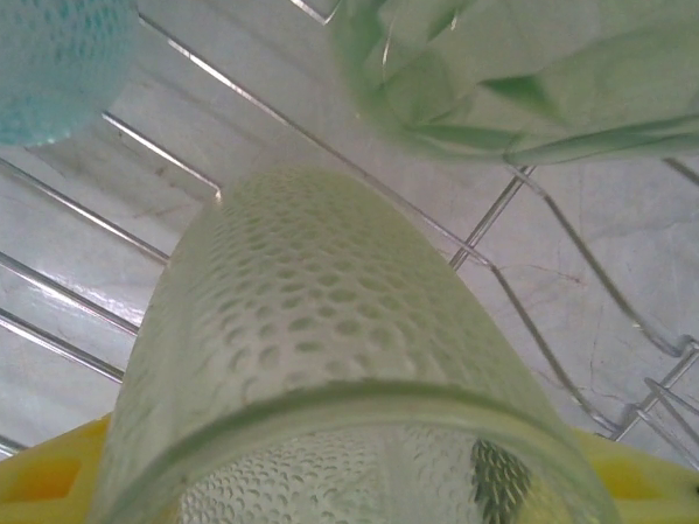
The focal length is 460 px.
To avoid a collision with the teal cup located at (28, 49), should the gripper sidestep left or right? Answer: right
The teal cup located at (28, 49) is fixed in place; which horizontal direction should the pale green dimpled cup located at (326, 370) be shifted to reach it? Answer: left
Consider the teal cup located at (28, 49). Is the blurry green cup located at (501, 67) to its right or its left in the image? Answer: right
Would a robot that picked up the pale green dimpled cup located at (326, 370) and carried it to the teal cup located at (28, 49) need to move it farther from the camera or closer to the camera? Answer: farther
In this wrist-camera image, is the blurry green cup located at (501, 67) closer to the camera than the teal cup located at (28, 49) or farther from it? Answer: farther
